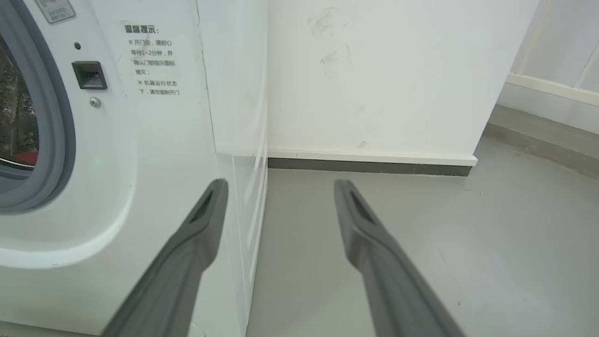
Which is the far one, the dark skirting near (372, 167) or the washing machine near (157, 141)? the dark skirting
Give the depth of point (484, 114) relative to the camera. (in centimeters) ~83.7 centimeters
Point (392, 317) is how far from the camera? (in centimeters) ~6.5 centimeters
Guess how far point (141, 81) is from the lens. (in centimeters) ~18.5 centimeters
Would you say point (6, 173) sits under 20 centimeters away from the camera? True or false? false
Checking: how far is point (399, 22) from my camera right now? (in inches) ~28.1 inches
